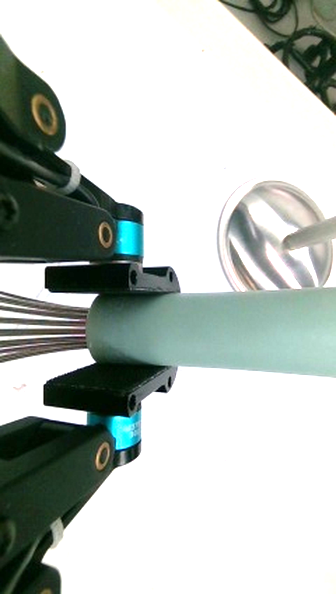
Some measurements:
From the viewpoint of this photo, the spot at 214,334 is 79 millimetres away.
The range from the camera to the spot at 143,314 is 88 millimetres.
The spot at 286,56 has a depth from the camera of 1022 millimetres.
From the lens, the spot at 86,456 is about 62 millimetres away.
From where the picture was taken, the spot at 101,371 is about 89 millimetres away.
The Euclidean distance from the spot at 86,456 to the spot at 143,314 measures 39 millimetres.
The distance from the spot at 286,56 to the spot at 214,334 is 1312 millimetres.
